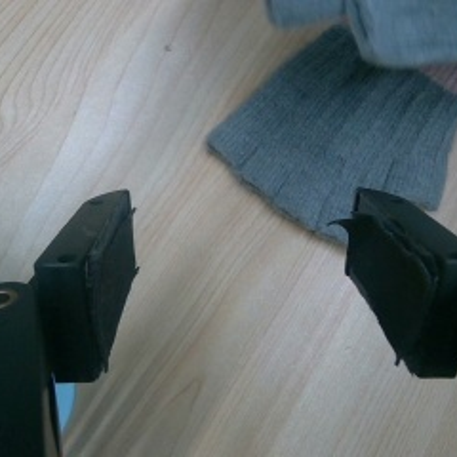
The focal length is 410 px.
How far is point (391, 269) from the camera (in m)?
0.09
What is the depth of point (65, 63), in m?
0.22
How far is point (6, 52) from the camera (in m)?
0.22
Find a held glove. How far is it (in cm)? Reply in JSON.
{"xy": [421, 23], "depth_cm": 15.2}
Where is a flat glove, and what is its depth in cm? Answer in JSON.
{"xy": [343, 143], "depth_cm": 21.9}
